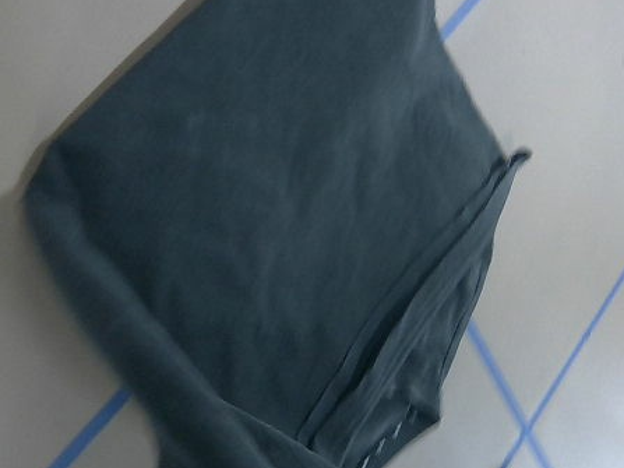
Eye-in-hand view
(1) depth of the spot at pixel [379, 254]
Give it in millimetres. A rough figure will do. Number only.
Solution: 482
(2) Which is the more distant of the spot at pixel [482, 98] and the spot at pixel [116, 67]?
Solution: spot at pixel [482, 98]
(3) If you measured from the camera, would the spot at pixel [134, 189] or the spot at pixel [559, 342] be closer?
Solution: spot at pixel [134, 189]
